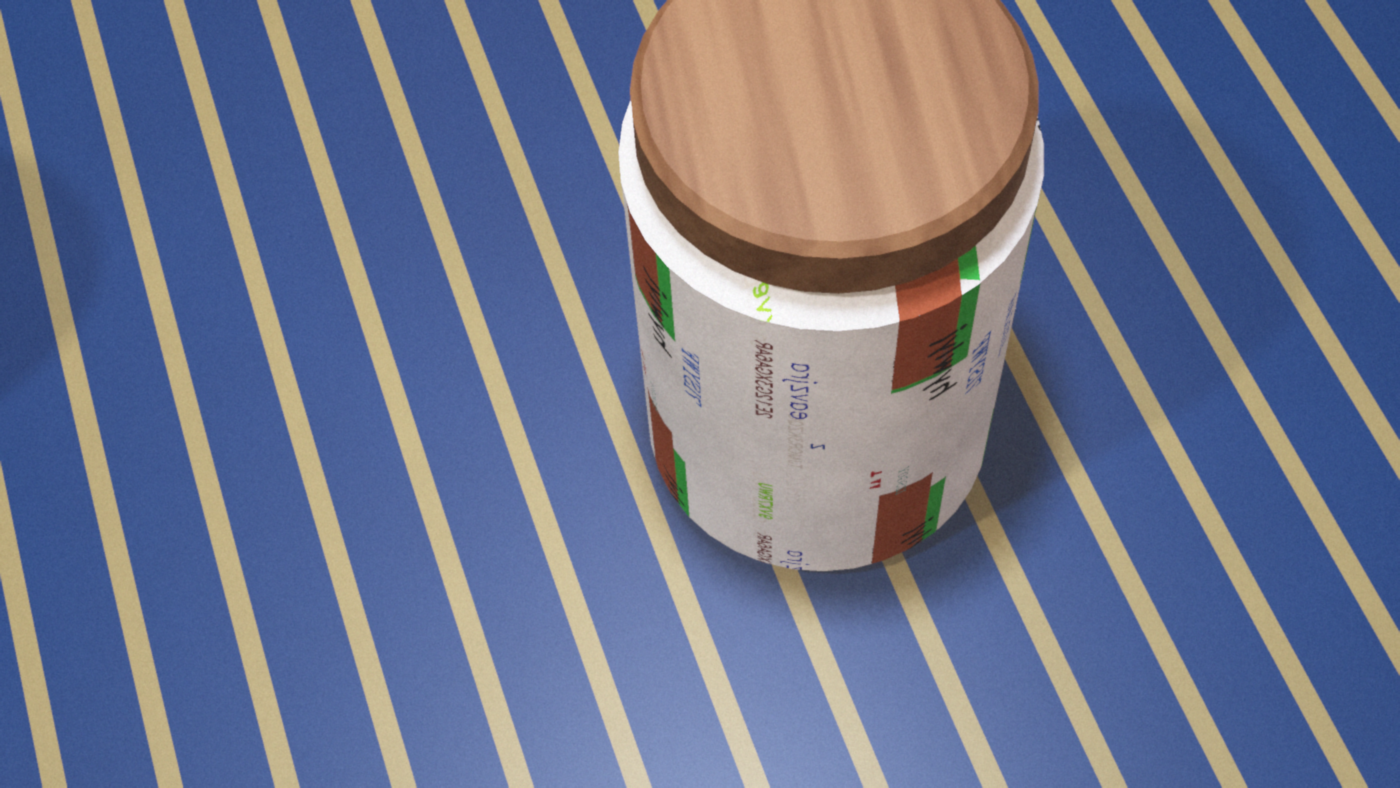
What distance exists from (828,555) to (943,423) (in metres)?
0.051

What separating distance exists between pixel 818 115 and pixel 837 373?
47 mm

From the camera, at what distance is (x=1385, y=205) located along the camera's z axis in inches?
18.66

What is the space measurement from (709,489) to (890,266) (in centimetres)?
9.8

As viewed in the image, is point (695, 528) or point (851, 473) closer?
point (851, 473)

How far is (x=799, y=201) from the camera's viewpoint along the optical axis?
32.5 cm

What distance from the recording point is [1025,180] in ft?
1.136

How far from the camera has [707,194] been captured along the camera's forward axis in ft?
1.070

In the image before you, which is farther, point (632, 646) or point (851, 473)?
point (632, 646)

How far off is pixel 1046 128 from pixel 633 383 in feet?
0.409

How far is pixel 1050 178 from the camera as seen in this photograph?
0.481 meters

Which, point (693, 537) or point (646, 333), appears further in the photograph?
point (693, 537)

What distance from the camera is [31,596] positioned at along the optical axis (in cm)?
43.4

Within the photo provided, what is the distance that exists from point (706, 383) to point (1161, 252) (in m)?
0.152

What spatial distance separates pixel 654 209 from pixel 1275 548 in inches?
6.82

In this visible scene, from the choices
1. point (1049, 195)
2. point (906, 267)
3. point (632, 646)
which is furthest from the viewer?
point (1049, 195)

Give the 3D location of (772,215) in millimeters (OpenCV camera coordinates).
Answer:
(12, -30, 324)

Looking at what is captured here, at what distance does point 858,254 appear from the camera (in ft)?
1.055

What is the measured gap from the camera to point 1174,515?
1.429ft

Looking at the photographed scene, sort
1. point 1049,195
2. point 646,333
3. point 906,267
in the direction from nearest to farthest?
point 906,267
point 646,333
point 1049,195

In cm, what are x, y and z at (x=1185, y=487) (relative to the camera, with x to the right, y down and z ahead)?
(10.9, 2.1, 43.9)

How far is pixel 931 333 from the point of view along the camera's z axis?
1.131 feet

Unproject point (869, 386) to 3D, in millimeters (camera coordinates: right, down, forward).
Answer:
(31, -1, 354)
